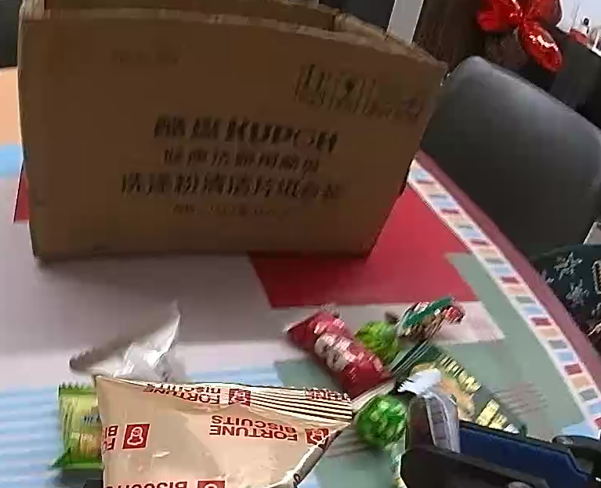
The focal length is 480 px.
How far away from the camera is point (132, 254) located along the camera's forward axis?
0.931ft

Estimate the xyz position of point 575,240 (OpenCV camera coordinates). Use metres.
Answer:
(0.445, -0.035, 0.690)

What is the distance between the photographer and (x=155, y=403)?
0.368 feet

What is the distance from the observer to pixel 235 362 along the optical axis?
0.24 m

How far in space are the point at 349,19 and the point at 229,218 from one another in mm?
208

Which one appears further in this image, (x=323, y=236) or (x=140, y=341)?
(x=323, y=236)

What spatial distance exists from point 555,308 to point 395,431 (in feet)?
0.87

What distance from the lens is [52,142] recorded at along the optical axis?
219mm

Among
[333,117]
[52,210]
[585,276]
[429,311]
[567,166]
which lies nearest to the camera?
[52,210]

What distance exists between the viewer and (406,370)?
26.3 centimetres

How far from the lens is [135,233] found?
0.899 feet

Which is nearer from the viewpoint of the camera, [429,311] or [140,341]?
[140,341]

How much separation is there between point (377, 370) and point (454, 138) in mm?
712

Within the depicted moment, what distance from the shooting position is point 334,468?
0.677ft

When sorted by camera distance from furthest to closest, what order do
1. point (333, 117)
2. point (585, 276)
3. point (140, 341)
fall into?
point (585, 276) > point (333, 117) > point (140, 341)

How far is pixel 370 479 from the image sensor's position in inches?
8.13

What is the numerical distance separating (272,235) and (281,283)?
0.03m

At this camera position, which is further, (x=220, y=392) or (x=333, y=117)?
(x=333, y=117)

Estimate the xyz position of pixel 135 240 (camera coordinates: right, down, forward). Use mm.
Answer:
(-98, -4, 277)

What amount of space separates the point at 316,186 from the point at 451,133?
65.1cm

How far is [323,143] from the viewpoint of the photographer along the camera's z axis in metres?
0.28

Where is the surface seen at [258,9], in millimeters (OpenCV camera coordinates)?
(-22, -190, 353)

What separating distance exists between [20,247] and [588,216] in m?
0.77
